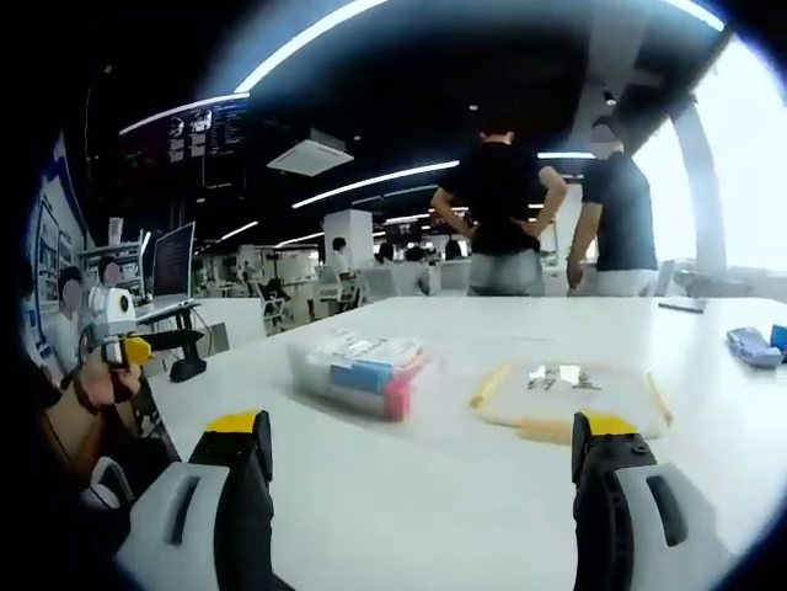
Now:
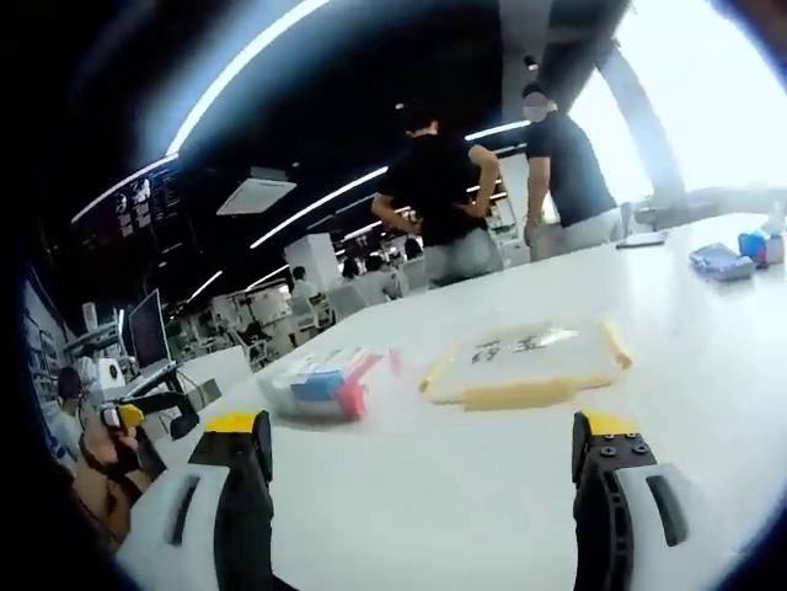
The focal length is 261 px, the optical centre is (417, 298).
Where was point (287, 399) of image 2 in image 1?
[319, 378]
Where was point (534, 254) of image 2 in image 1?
[573, 288]
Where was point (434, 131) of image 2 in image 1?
[508, 141]
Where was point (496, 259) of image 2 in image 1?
[539, 283]
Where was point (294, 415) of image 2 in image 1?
[322, 396]
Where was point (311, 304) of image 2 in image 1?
[340, 277]
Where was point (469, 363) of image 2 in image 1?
[524, 388]
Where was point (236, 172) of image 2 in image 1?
[296, 131]
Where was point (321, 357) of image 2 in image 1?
[364, 342]
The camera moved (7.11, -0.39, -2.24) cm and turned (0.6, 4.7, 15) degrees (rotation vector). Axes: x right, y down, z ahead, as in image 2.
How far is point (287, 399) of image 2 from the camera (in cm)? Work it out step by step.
Match in image 1: (319, 378)
Lens distortion: too large to triangulate
Estimated depth ~ 35.2 cm
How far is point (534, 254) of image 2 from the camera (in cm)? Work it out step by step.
Match in image 1: (573, 288)
Lens distortion: too large to triangulate
Estimated depth ~ 127.6 cm
